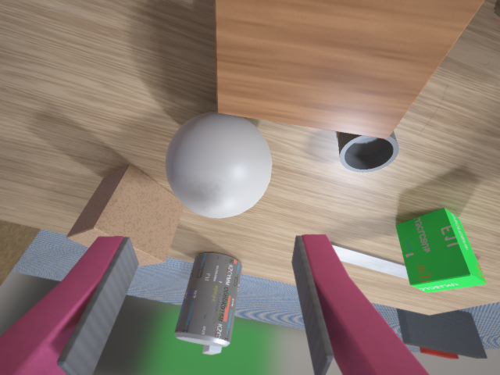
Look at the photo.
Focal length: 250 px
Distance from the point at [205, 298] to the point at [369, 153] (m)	0.26
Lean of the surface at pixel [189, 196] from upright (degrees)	67
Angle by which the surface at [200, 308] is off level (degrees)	90
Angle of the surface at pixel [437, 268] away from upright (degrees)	0
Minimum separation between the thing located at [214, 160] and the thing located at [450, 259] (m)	0.15
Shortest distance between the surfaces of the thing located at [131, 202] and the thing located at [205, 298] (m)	0.11
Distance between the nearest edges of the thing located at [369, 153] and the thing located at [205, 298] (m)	0.24
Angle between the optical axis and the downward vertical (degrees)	53
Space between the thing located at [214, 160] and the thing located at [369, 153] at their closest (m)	0.04
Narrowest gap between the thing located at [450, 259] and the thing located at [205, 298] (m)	0.21
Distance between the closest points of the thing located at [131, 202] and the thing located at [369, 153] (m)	0.17
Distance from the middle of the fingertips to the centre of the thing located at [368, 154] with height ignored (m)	0.08
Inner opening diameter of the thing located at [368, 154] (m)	0.03
